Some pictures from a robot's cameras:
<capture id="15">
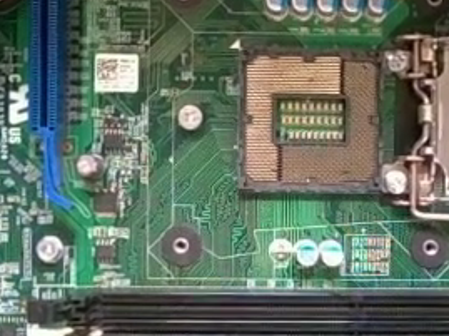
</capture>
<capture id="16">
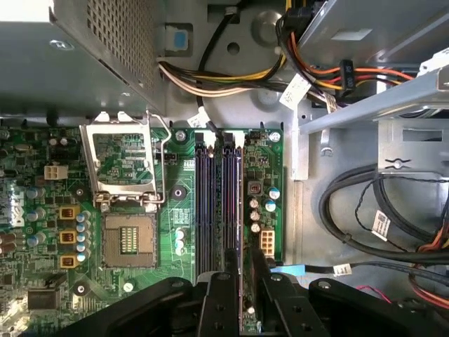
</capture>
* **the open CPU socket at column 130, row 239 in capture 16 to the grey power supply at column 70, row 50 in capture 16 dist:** 6.2 inches
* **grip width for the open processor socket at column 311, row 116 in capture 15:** 1.6 inches
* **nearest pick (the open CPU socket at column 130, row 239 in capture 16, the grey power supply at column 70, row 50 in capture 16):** the grey power supply
